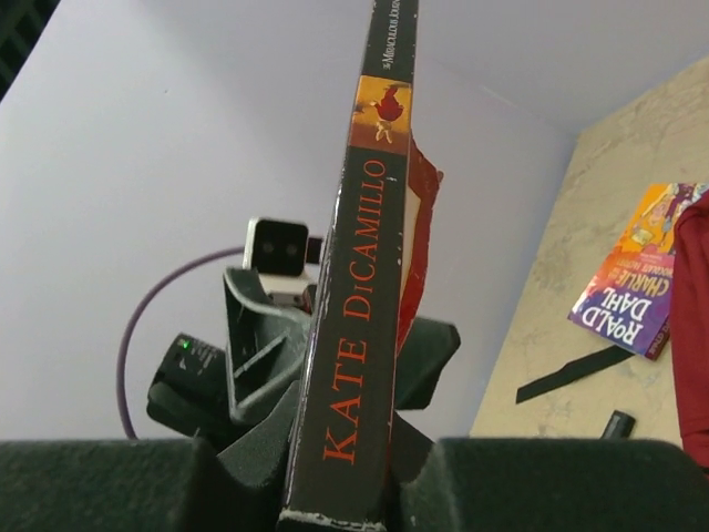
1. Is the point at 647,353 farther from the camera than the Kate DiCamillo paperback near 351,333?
Yes
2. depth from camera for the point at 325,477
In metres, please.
Around 0.069 metres
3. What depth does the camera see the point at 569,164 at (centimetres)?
Around 91.8 centimetres
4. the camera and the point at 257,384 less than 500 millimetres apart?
Yes
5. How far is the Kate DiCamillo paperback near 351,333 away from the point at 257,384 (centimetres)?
Around 20.1 centimetres
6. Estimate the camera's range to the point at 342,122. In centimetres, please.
Around 84.2 centimetres
